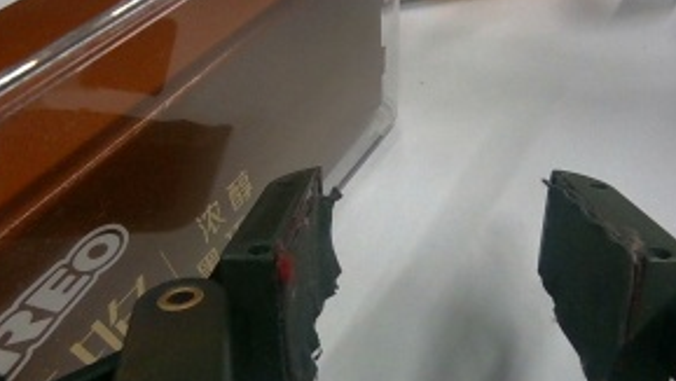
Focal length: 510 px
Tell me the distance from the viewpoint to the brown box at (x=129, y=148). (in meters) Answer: 0.081 m
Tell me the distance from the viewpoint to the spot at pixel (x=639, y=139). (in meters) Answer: 0.149 m
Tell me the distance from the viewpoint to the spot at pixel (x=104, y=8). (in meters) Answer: 0.098 m
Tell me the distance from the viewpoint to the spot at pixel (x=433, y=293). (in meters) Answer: 0.123 m
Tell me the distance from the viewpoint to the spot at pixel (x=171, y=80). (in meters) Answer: 0.082 m
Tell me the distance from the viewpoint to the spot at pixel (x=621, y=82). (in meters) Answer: 0.166 m
